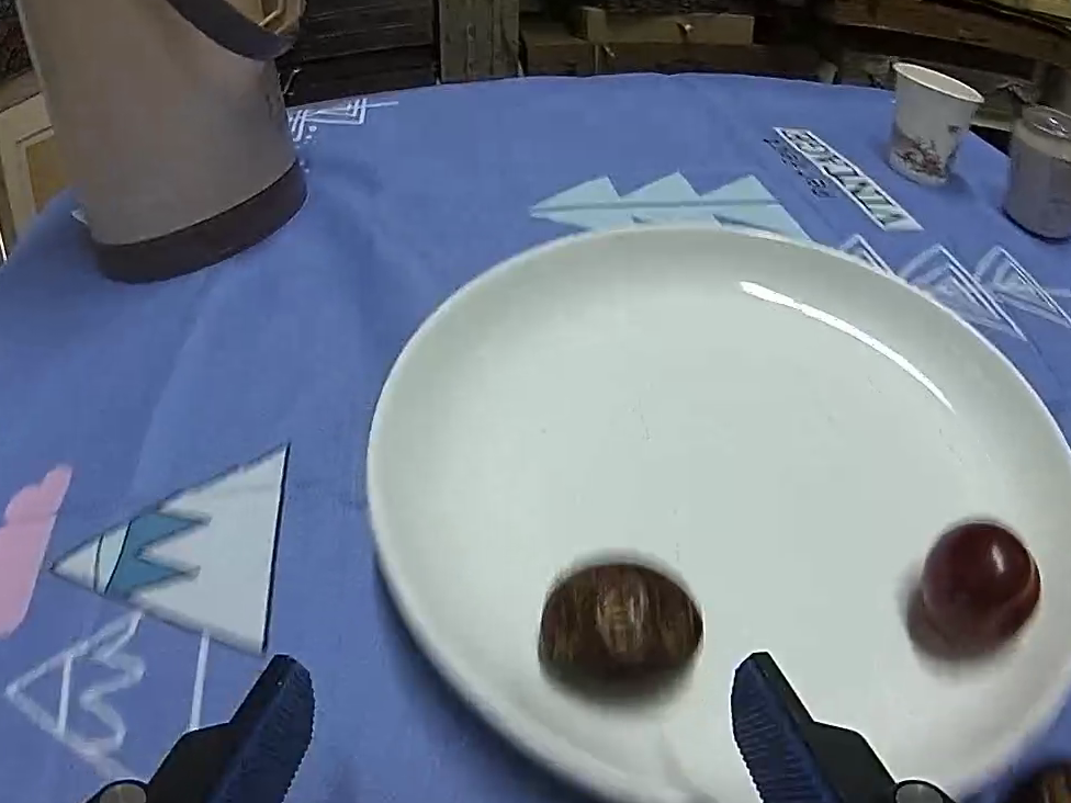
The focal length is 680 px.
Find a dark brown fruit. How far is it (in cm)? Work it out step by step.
Location: (621, 626)
Edge pixels: (540, 628), (702, 628)
Size in pixels = 702 − 540 = 162 px
Physical size ≈ 4.3 cm
Distance = focal length × physical size ÷ size in pixels = 680 × 4.3 ÷ 162 = 18.0 cm
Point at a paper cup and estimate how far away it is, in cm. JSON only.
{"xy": [931, 125], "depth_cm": 37.8}
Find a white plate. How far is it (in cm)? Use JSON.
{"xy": [742, 355], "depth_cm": 27.3}
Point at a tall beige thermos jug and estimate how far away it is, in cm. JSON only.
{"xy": [149, 15], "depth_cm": 24.9}
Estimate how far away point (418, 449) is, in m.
0.220
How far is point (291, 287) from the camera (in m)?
0.340
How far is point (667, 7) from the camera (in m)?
1.059
